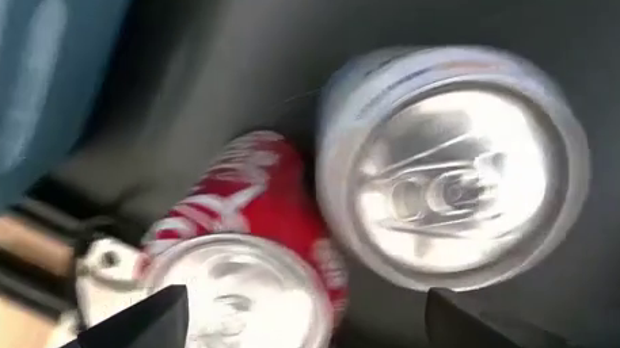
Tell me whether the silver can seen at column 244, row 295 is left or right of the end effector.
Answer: left
